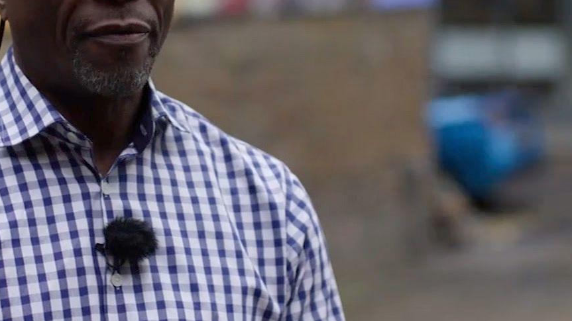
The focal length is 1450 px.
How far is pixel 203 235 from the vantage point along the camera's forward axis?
2.12 meters

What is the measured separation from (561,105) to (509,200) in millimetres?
9102

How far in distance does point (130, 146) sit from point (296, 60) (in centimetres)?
895

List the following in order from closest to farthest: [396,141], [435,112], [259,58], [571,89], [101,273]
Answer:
[101,273] < [259,58] < [396,141] < [435,112] < [571,89]

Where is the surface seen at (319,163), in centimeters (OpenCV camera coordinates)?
(26, 2, 1130)

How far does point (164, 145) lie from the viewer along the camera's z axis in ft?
7.16

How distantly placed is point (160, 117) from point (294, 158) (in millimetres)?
8776

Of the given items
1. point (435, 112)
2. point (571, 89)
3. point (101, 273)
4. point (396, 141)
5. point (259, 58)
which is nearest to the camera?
point (101, 273)

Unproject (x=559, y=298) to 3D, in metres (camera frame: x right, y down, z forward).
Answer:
(2.00, 1.01, 10.73)

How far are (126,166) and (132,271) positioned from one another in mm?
173

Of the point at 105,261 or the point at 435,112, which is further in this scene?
the point at 435,112

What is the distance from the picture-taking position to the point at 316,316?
229cm

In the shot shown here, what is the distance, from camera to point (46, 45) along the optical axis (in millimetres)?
2048

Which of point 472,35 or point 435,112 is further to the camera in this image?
point 472,35

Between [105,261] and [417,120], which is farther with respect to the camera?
[417,120]

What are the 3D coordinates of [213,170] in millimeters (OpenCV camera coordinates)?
(-111, 15, 2215)

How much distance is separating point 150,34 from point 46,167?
24 cm

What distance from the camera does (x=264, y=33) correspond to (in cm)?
1063

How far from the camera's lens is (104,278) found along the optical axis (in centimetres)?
199

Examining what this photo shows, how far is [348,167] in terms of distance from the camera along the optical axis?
1171cm

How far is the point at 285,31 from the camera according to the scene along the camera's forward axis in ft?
35.7

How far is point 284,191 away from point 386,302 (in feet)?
28.3

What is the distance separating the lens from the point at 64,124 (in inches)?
79.7
